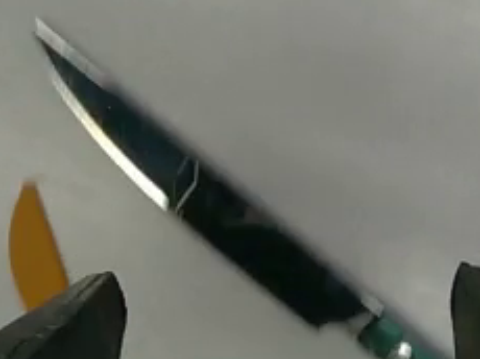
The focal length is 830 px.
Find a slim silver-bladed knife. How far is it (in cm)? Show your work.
Location: (165, 168)
Edges: (222, 253), (261, 207)
Apparent size = sqrt((261 - 222)^2 + (253 - 207)^2) = 60 px
Real size: about 1.7 cm
Distance = focal length * real size / apparent size = 830 * 1.7 / 60 = 23.5 cm
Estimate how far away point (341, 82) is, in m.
0.218
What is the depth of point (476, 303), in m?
0.125
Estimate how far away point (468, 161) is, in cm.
22.3
